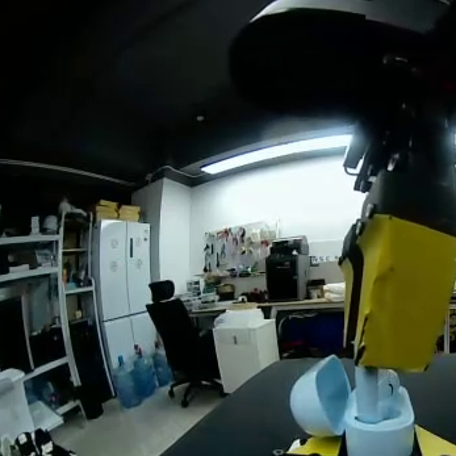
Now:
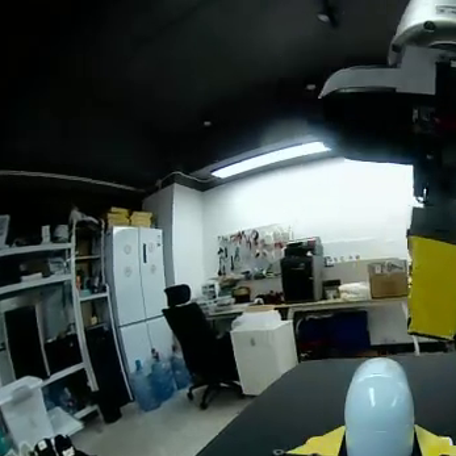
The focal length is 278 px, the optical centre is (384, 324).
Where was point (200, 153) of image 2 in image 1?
[191, 148]
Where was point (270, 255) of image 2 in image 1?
[255, 253]
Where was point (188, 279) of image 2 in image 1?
[173, 275]
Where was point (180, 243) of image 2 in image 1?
[167, 239]
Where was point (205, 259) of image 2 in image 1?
[191, 255]
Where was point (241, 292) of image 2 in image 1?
[225, 289]
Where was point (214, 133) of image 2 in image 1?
[206, 128]
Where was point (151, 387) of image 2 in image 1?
[133, 383]
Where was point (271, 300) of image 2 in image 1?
[255, 298]
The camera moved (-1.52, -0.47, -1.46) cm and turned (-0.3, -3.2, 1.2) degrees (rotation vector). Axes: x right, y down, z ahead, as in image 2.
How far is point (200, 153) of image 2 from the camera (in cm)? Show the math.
Same point in image 1: (191, 148)
Lens distortion: too large to triangulate
Depth by eye ≈ 249.5 cm
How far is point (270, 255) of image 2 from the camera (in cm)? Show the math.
Same point in image 1: (255, 253)
Lens distortion: too large to triangulate
Depth by eye ≈ 312.3 cm
